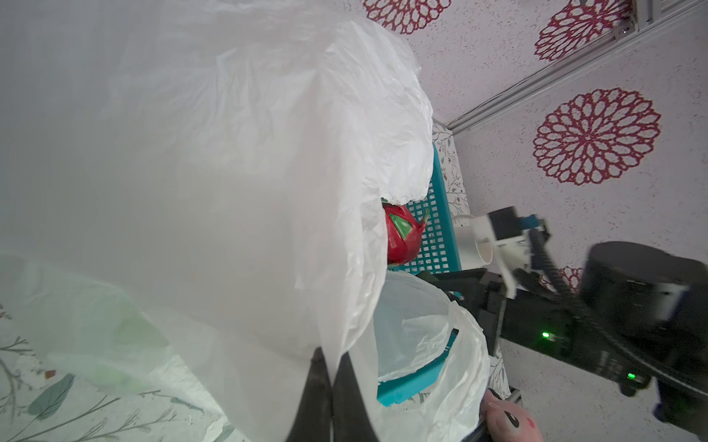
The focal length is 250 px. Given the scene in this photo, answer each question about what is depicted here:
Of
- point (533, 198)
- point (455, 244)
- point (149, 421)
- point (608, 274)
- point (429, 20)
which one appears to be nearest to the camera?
point (608, 274)

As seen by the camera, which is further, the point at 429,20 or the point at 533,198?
the point at 533,198

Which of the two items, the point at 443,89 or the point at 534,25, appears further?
the point at 443,89

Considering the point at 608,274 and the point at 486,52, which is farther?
the point at 486,52

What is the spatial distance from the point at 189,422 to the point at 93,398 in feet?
0.271

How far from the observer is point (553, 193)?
0.636 metres

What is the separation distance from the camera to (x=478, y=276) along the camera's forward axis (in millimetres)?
278

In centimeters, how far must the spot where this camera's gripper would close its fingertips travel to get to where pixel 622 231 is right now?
77.5

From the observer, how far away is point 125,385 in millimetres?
221

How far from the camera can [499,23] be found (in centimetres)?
50.0

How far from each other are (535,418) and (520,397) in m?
0.047

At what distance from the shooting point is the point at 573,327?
22.2cm

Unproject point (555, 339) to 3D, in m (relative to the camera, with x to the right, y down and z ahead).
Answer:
(0.206, 0.106, 0.230)

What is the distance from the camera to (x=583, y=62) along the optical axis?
579 millimetres

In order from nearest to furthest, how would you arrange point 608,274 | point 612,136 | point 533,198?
point 608,274
point 612,136
point 533,198

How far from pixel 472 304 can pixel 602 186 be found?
581 millimetres

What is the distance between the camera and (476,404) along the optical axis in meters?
0.212

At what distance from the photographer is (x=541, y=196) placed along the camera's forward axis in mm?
655

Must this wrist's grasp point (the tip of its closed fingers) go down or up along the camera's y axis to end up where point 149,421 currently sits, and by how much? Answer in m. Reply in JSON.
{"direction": "down", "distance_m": 0.121}

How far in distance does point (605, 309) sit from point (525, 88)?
2.217 ft

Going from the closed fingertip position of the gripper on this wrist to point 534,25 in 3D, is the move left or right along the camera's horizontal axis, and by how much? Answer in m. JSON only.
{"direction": "right", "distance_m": 0.417}

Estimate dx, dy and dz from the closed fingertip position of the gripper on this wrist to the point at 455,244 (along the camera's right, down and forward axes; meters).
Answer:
(0.208, -0.009, 0.329)

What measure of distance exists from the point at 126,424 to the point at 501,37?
82.6 cm

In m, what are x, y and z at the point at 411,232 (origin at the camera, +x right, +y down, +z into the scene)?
(0.116, 0.019, 0.376)

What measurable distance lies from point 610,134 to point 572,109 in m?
0.099

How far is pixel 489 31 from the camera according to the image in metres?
0.516

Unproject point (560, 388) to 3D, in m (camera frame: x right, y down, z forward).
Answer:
(0.557, 0.392, 0.606)
